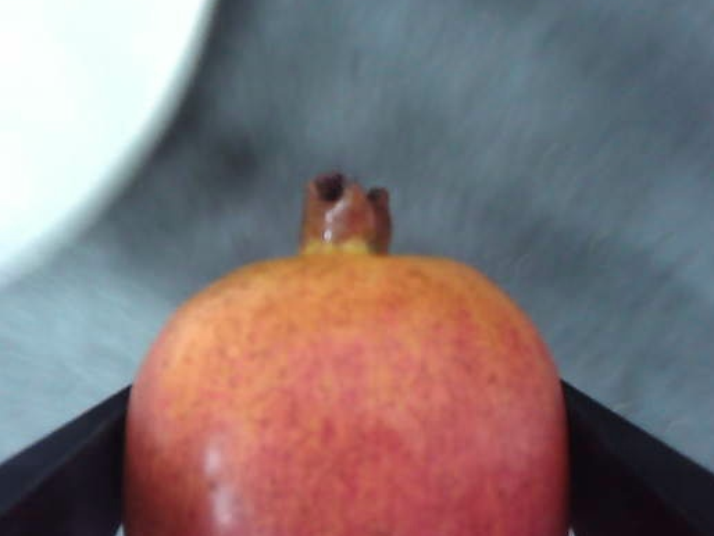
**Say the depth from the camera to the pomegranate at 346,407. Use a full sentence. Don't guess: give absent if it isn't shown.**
The pomegranate at 346,407 is at a depth of 81 millimeters.

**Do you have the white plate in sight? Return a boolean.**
True

